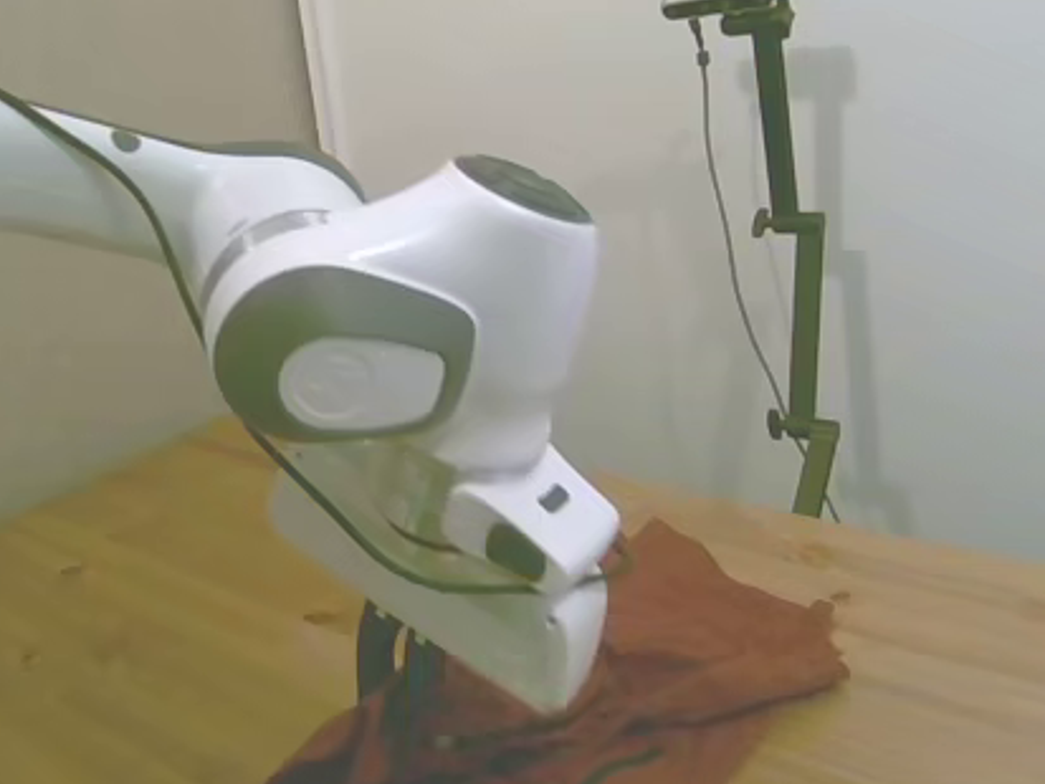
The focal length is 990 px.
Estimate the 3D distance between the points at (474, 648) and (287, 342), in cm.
21.6
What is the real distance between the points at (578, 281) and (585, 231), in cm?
2.3
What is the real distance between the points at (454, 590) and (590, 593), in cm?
7.2
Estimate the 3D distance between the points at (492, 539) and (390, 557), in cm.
8.3
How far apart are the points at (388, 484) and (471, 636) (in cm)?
9.6
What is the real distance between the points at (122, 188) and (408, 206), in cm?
14.4
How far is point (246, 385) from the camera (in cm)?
41.0
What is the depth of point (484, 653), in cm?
51.0
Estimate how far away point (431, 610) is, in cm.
52.4
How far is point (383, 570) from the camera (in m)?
0.537
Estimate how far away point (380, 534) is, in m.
0.535
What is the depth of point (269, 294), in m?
0.400
